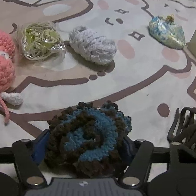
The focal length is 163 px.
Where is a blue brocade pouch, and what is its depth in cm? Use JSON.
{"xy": [167, 31], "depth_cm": 28.5}
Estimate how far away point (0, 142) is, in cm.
16.4
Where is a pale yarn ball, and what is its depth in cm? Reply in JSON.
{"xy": [93, 45], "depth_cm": 22.4}
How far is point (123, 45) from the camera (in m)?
0.276
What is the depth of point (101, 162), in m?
0.118
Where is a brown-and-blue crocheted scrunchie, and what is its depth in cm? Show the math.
Location: (88, 139)
Opposite edges: (50, 133), (123, 142)
Apparent size = sqrt((123 - 50)^2 + (142 - 133)^2) = 74 px
Actual size ≈ 6.0 cm
Depth = focal length * actual size / apparent size = 163 * 6.0 / 74 = 13.2 cm
